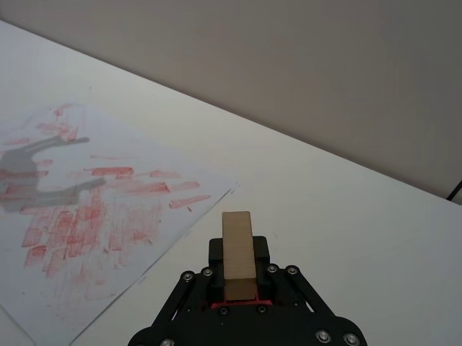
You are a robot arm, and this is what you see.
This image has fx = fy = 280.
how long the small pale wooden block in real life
approximately 4.8 cm
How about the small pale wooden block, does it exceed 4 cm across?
no
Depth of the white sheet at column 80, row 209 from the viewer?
approximately 25.4 cm
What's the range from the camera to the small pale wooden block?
approximately 15.2 cm
